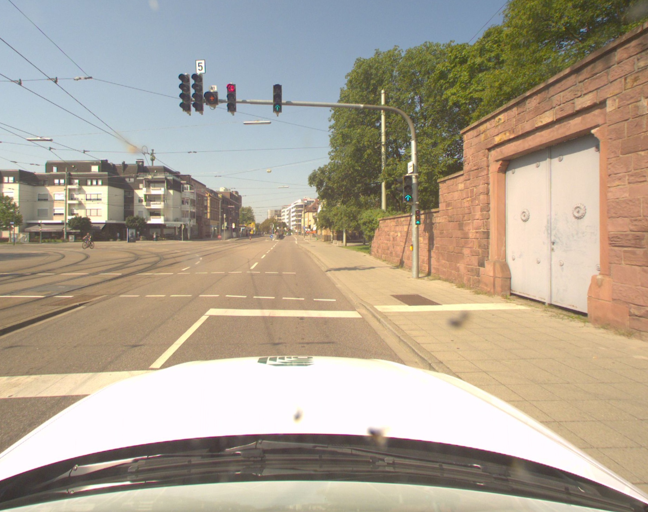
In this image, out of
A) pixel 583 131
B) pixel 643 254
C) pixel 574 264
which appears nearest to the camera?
pixel 643 254

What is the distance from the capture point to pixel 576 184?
19.9 feet

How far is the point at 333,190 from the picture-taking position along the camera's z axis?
24.1 meters

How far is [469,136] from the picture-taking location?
28.4ft

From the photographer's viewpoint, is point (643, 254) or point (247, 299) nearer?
point (643, 254)

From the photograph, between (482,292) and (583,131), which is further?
(482,292)

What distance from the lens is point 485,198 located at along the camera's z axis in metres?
8.11

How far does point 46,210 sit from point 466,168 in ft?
235

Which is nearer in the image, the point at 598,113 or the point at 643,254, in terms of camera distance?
the point at 643,254

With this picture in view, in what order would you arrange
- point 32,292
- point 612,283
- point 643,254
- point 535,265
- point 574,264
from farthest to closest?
point 32,292
point 535,265
point 574,264
point 612,283
point 643,254

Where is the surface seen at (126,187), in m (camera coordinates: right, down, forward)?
(-39.89, -13.38, 62.07)

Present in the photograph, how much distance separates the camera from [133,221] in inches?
2259

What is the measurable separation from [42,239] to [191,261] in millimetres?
57871

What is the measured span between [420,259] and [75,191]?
2624 inches

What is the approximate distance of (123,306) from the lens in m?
6.78

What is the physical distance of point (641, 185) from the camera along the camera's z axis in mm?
4752

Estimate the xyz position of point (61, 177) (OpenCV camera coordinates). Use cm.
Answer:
(-4792, -1398, 5451)

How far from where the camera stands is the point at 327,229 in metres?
55.0

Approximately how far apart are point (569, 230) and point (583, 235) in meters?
0.28

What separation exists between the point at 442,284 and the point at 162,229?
64.8m

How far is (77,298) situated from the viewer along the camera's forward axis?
7528mm

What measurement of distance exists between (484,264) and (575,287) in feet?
6.83

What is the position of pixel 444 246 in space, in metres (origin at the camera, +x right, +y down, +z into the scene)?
(3.38, -0.32, 10.34)
